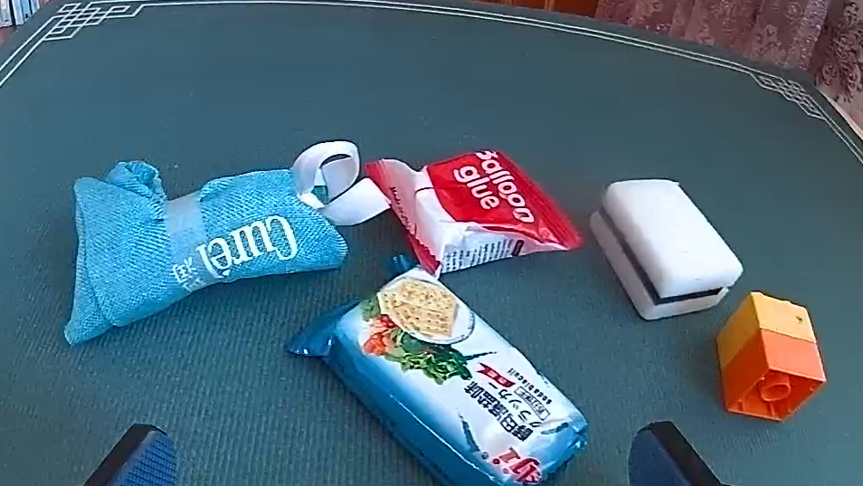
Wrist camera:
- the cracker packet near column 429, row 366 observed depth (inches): 7
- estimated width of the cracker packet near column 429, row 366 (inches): 2
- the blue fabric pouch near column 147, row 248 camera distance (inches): 7
